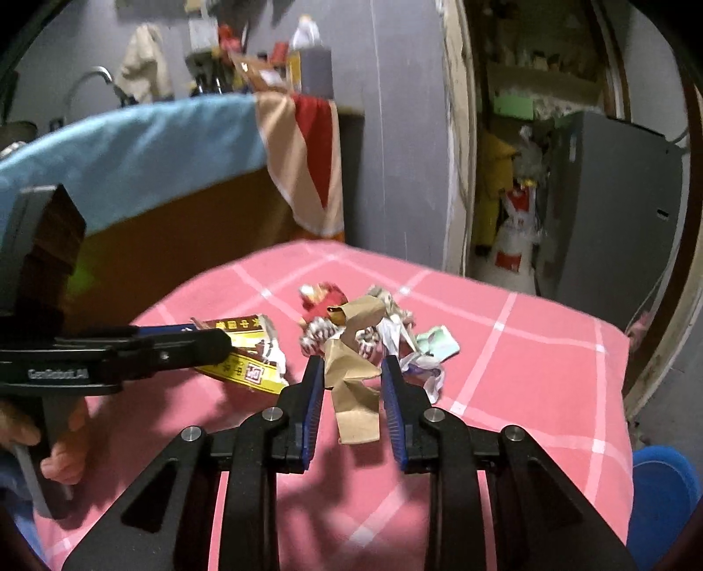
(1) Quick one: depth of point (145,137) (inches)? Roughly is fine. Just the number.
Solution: 8
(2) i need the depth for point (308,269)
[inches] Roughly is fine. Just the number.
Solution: 12
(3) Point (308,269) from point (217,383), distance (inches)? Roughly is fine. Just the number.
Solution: 7
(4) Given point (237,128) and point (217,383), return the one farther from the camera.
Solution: point (237,128)
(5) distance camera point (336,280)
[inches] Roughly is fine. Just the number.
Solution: 12
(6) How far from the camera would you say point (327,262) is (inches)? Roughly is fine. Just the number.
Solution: 13
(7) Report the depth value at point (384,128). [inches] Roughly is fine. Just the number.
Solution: 21
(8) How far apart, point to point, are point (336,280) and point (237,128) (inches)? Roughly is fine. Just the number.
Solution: 10
